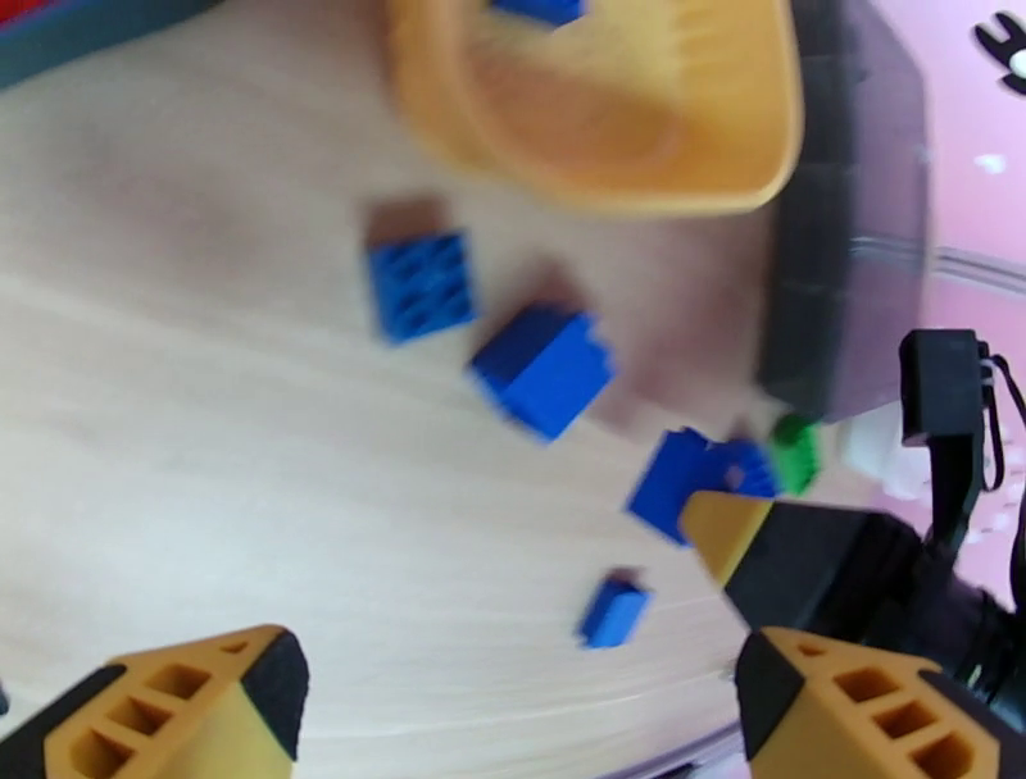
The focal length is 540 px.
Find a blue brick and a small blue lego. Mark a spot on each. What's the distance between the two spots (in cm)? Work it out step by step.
Blue brick: pixel (418, 277), depth ≈ 16.4 cm
Small blue lego: pixel (543, 369), depth ≈ 18.7 cm
Gap across the image ≈ 4.8 cm
Depth gap = 18.7 − 16.4 = 2.3 cm
Total distance = √(gap across the image² + depth gap²) = √(4.8² + 2.3²) = 5.3 cm
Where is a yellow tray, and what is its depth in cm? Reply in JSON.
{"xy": [649, 106], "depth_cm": 21.1}
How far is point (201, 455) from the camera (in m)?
0.160
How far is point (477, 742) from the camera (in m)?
0.278
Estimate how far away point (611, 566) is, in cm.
29.0
